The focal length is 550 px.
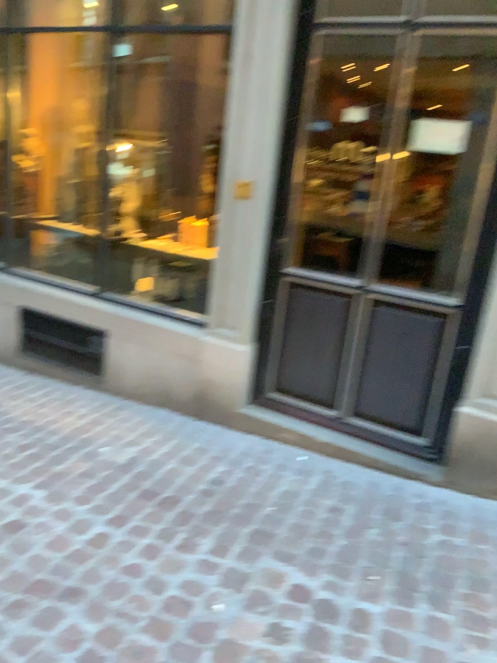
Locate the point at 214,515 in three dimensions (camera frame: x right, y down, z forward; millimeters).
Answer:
(-127, 743, 2148)

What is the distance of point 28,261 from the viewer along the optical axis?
3.83m

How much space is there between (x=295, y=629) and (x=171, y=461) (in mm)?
1096

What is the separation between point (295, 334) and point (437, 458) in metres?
0.89

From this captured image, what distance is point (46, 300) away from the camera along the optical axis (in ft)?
11.4

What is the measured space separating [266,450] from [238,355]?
50cm

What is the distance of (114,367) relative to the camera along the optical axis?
10.8 ft

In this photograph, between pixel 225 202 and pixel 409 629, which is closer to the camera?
pixel 409 629

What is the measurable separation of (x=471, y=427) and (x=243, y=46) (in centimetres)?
198

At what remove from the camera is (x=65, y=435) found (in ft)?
9.12

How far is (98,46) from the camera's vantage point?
14.0 ft

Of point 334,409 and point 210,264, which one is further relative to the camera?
point 210,264

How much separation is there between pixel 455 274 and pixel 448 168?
1.49 feet

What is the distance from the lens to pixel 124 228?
12.1 ft

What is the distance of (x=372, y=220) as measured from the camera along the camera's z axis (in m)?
2.51

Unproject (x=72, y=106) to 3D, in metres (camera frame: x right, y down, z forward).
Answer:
(-1.39, -1.73, 4.38)

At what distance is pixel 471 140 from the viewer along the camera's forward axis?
2303 millimetres

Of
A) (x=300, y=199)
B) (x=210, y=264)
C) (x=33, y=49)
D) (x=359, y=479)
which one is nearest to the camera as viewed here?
(x=359, y=479)

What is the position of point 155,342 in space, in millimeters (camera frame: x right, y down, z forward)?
(-518, 99, 3100)

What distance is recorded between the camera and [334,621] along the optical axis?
1.65m

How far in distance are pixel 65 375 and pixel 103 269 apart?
707 mm

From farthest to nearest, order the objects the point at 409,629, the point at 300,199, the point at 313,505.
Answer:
the point at 300,199
the point at 313,505
the point at 409,629

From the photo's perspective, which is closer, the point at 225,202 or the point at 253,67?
the point at 253,67
